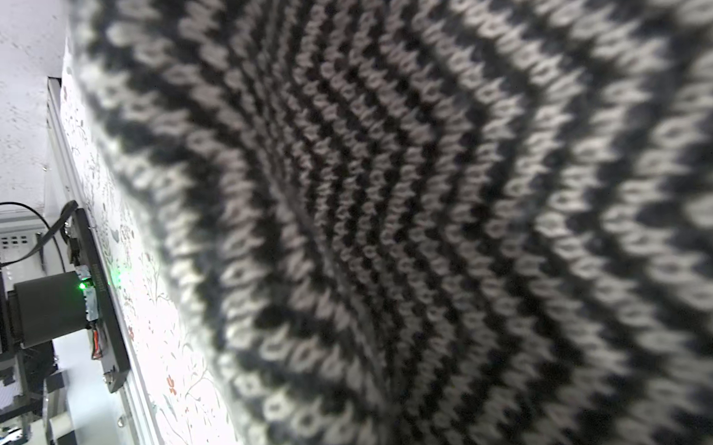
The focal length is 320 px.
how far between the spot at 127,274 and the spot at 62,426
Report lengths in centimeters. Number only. 64.7
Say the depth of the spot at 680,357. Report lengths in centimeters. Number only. 5.1
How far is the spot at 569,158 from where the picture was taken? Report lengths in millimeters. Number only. 53
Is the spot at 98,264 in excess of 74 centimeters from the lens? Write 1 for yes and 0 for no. 0
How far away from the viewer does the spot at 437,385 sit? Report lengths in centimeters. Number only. 8.2
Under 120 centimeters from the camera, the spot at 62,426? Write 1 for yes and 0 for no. 1
